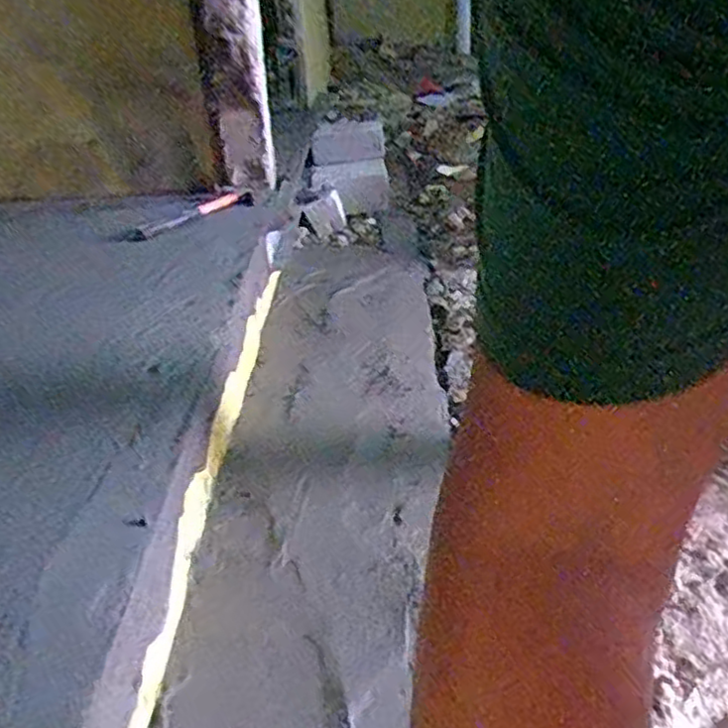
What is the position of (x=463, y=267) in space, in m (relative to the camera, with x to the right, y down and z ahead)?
(0.200, -0.194, 1.380)

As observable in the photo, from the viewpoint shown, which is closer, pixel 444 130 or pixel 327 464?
pixel 327 464

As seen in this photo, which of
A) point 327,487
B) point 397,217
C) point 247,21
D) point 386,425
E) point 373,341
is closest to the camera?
point 327,487

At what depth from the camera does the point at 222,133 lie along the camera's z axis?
1290mm

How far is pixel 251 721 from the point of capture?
545 mm

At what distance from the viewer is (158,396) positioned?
2.421ft

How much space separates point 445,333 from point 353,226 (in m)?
0.542

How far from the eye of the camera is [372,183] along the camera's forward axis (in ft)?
5.826

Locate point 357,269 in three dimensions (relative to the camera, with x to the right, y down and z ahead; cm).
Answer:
(-1.3, -19.1, 138.4)

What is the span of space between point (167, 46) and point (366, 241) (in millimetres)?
703

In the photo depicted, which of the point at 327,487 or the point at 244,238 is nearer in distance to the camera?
the point at 327,487

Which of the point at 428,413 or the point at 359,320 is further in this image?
the point at 359,320

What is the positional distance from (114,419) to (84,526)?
150 millimetres

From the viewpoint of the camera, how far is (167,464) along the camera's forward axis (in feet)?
2.120

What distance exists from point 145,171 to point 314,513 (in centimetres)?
66.2

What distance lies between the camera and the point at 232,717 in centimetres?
54.7

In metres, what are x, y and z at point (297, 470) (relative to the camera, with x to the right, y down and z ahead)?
(-0.080, 0.127, 0.820)

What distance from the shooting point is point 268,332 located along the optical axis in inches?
43.02

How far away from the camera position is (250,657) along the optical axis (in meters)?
0.598

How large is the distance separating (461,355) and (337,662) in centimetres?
55.5

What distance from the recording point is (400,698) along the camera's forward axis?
558mm

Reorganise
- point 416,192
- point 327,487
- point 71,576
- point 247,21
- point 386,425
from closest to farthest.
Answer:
1. point 71,576
2. point 327,487
3. point 386,425
4. point 247,21
5. point 416,192

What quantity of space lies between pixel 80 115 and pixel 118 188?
0.374 m
